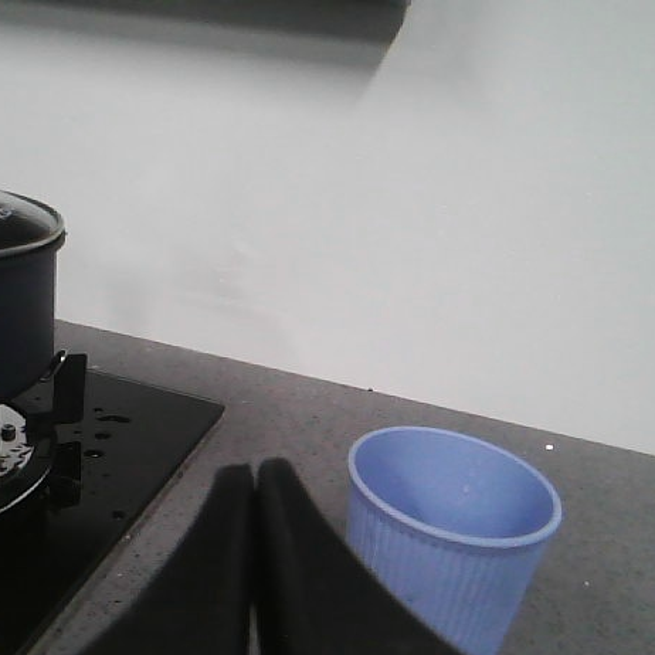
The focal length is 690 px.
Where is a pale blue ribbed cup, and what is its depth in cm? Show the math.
Pixel: (451, 538)
Opposite edges: (351, 488), (532, 576)
Size in the image = sqrt((532 - 351)^2 + (576 - 488)^2) = 201 px
Actual size: about 7.2 cm
Distance from the camera = focal length * actual size / size in the image = 690 * 7.2 / 201 = 24.7 cm
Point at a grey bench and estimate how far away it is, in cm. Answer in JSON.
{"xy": [637, 567], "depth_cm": 41.9}
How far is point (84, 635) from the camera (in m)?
0.320
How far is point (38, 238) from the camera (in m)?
0.372
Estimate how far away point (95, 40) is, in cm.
59.0
